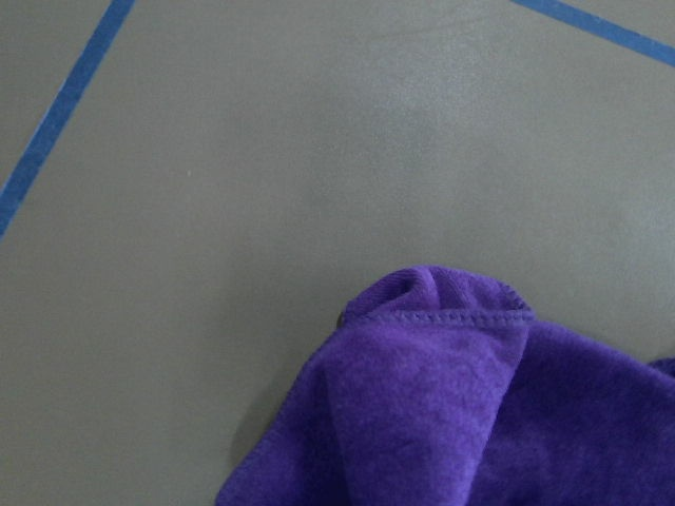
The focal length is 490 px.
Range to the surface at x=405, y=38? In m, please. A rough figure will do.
It's roughly 0.23 meters from the lens.
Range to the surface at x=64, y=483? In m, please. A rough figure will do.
It's roughly 0.18 meters from the lens.
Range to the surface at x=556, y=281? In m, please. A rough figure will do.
It's roughly 0.21 meters from the lens.
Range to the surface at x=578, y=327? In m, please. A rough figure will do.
It's roughly 0.21 meters from the lens.
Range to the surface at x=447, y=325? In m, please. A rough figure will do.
It's roughly 0.18 meters from the lens.
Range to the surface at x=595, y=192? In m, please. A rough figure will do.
It's roughly 0.22 meters from the lens.
